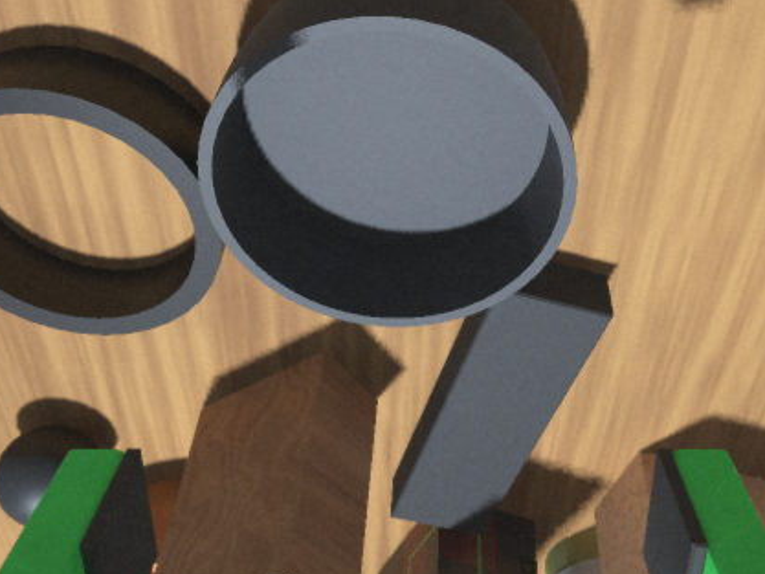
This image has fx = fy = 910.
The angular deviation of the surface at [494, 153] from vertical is 90 deg.
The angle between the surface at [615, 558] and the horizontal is 90 deg.
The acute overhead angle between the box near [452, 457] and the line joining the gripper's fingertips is 74 deg.
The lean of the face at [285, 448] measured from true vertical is 0 deg.
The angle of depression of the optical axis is 48 deg.
